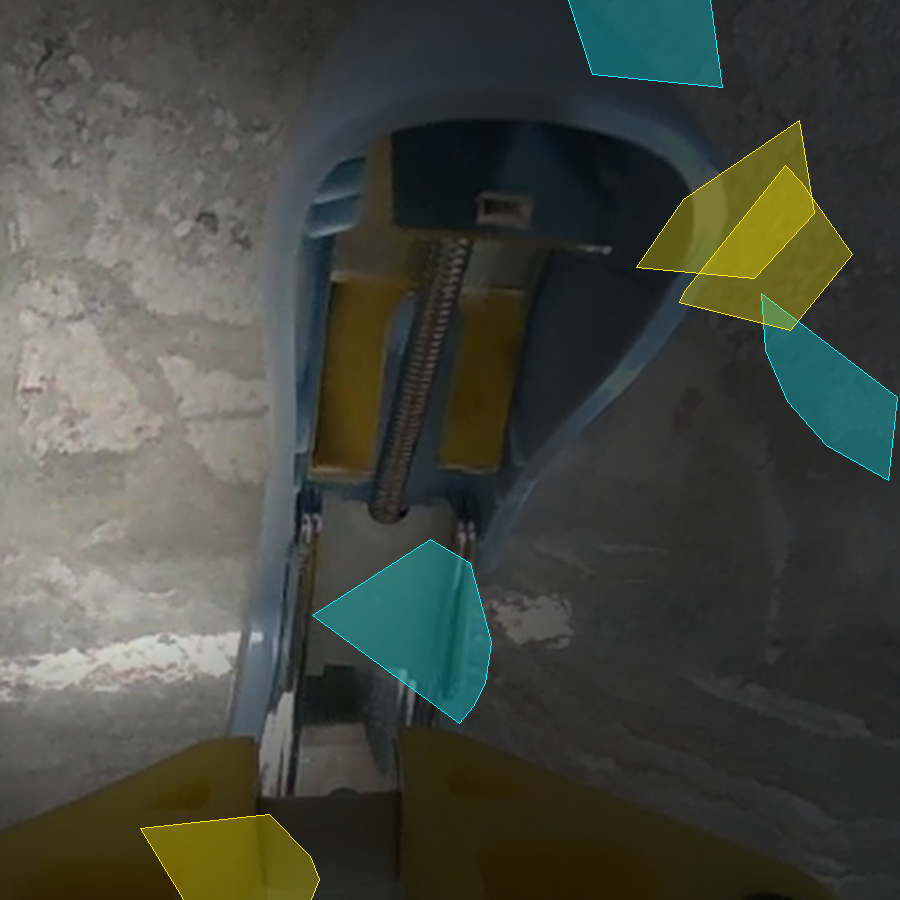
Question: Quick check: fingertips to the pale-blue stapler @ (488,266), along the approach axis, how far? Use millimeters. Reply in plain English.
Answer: Projected onto the approach axis, the distance from the fingertips to the pale-blue stapler @ (488,266) comes to 12 mm.

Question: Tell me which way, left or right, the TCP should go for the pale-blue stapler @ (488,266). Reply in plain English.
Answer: Aligning the TCP with the pale-blue stapler @ (488,266) requires a shift to the right.

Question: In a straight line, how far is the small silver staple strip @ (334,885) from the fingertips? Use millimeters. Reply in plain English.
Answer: Distance from the claw tips to the small silver staple strip @ (334,885) is estimated at 11 mm.

